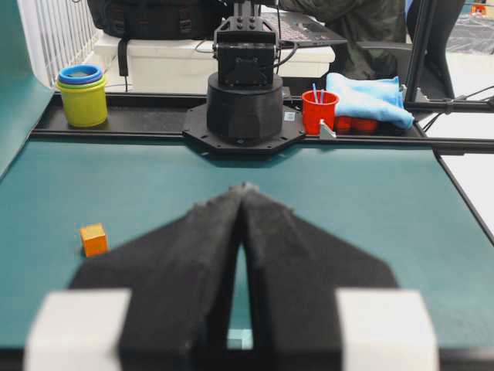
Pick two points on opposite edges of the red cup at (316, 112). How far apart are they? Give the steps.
True size ≈ 5.3 cm
Edge pixels: (302, 112), (334, 112)
Size in the image = 334 - 302 = 32 px
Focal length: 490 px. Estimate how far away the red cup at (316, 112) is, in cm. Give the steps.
Depth = focal length * true size / size in the image = 490 * 5.3 / 32 = 81.2 cm
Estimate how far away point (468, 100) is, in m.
0.991
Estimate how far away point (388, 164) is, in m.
0.749
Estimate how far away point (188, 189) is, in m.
0.668
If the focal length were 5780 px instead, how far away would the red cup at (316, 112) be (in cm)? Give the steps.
Depth = focal length * true size / size in the image = 5780 * 5.3 / 32 = 957.3 cm
